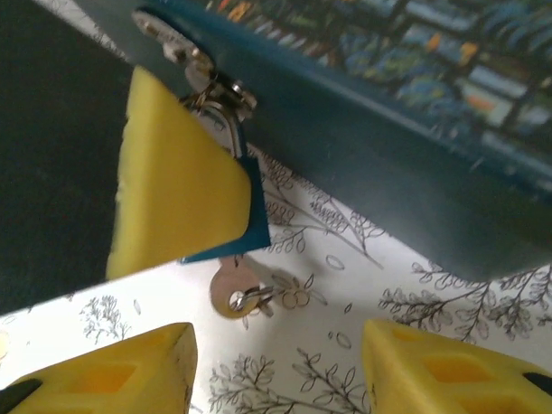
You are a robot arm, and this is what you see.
**Question:** The spot at (172, 166) to the spot at (497, 249), how far, in cm?
**Answer:** 6.5

**Question:** How far away does the spot at (20, 350) sit from the point where this was shot, in cm?
**Answer:** 13.4

**Question:** how far away is the spot at (188, 138) from the camera in this shot
(in cm)
**Answer:** 6.5

**Question:** Estimate the camera's range to the spot at (172, 166). (in cm)
**Answer:** 6.1

**Question:** Which sits closer to the camera, the spot at (262, 197) or the spot at (343, 282), in this frame?
**Answer:** spot at (262, 197)

**Question:** Report the depth value at the spot at (446, 239). (in cm)
**Answer:** 8.4

